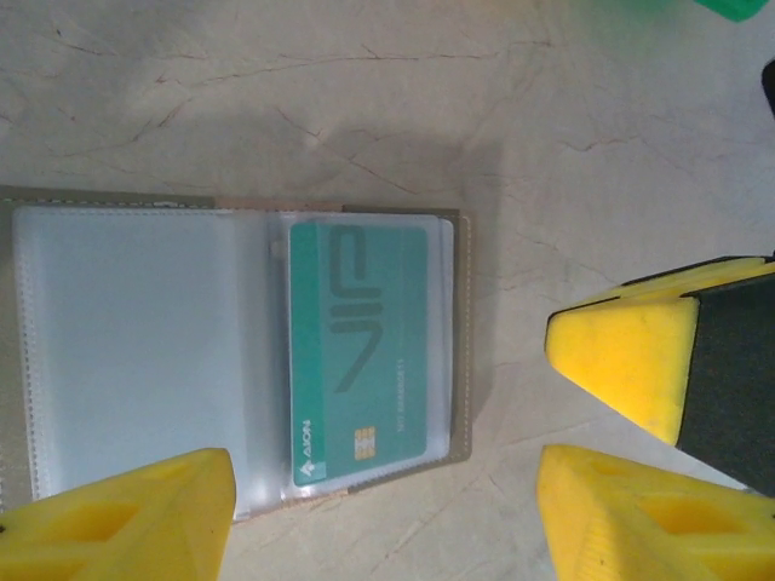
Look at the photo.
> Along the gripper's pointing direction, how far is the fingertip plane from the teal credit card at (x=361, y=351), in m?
0.071 m
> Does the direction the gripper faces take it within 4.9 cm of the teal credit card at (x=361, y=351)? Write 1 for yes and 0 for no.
1
